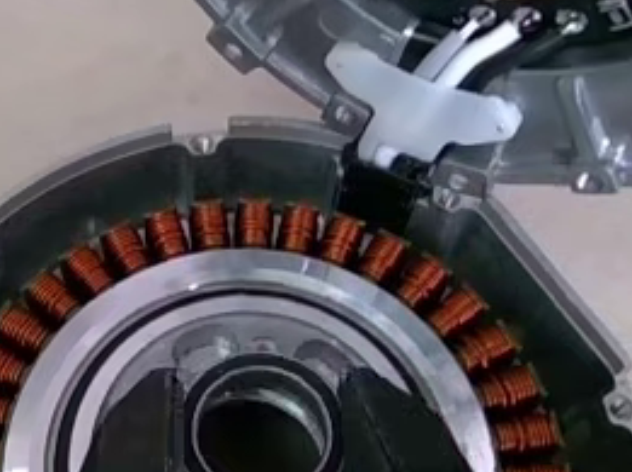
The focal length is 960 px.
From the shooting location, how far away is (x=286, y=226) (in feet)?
0.417

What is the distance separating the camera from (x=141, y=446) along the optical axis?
8.2 centimetres

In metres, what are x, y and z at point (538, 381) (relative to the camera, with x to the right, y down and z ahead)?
(0.026, 0.018, 0.121)

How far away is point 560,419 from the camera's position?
4.72 inches

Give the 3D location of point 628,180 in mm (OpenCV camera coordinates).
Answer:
(34, -6, 114)

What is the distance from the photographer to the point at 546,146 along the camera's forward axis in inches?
4.54

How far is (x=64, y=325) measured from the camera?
11.6 cm

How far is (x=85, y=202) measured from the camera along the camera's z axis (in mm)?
124

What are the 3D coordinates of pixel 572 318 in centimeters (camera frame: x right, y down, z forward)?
(3.0, 1.0, 11.9)

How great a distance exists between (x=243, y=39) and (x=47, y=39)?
6.2cm

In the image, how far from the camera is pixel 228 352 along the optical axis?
0.364 ft

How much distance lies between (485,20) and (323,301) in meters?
0.038

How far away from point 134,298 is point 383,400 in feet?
0.129

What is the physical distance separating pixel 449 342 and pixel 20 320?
0.175 ft

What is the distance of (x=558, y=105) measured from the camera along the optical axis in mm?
110

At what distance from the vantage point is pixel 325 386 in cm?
10.6
